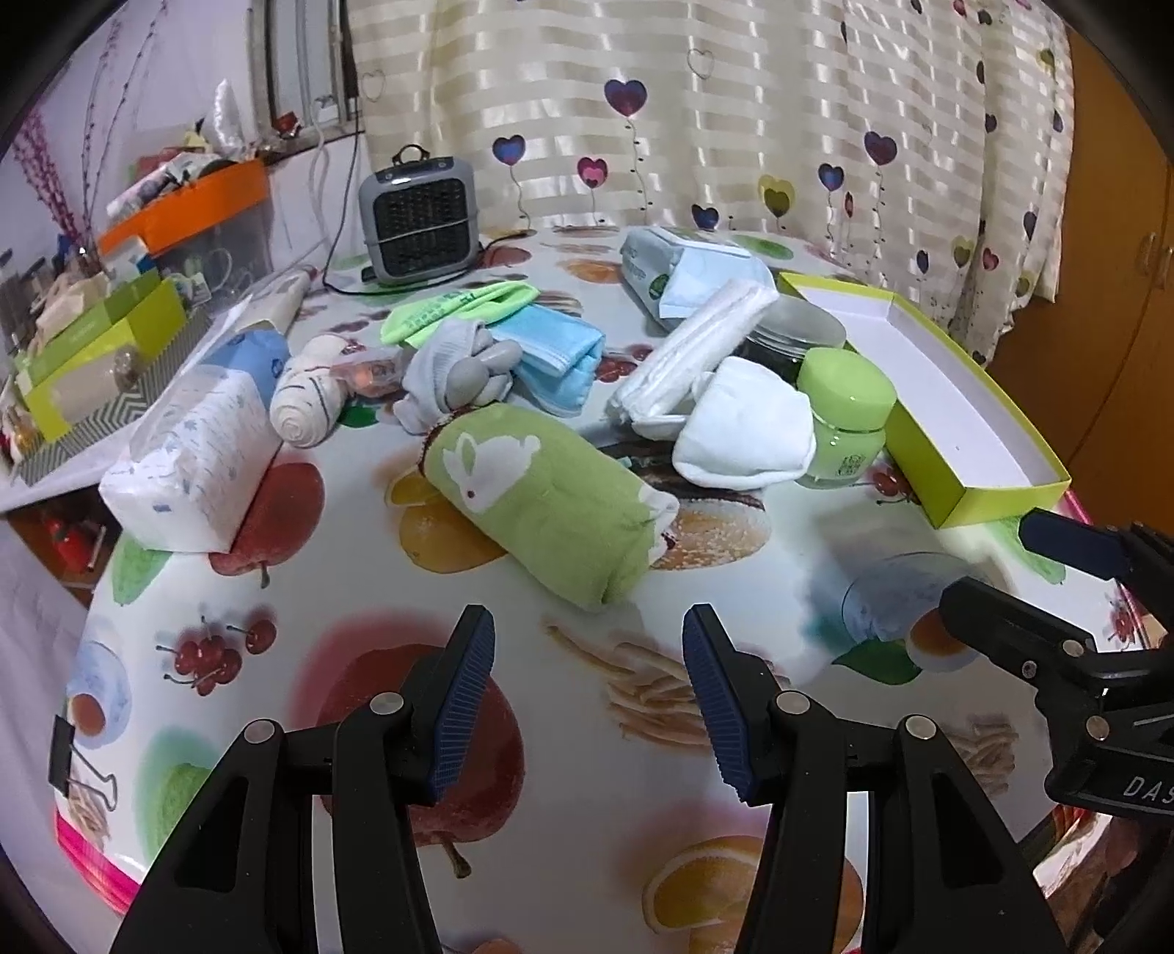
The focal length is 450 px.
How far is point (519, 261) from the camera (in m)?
0.45
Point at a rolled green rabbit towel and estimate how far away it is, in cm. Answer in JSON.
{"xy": [543, 491], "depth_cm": 17.9}
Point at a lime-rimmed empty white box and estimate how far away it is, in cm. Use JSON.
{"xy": [947, 411], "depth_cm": 27.3}
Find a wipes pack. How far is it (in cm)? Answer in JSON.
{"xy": [674, 268], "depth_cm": 28.7}
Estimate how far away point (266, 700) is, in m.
0.14
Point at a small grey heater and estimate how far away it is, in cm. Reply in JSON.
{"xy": [423, 216], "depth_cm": 36.4}
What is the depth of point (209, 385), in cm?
18.4
